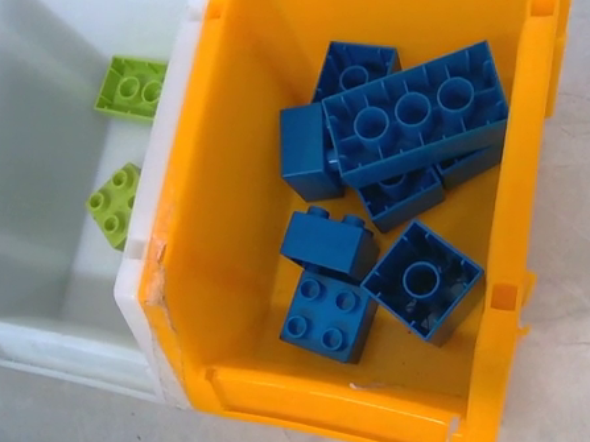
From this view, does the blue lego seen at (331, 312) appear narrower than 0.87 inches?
no
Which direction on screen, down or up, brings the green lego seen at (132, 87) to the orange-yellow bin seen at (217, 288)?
down
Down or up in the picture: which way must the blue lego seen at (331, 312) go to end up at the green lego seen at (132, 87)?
up
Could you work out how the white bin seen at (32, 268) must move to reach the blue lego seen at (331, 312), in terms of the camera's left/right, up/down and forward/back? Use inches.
5.8 right / 0.8 down / 1.5 back
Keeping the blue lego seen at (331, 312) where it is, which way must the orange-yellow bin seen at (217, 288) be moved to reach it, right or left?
right
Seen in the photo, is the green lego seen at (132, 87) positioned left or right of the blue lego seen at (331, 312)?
left
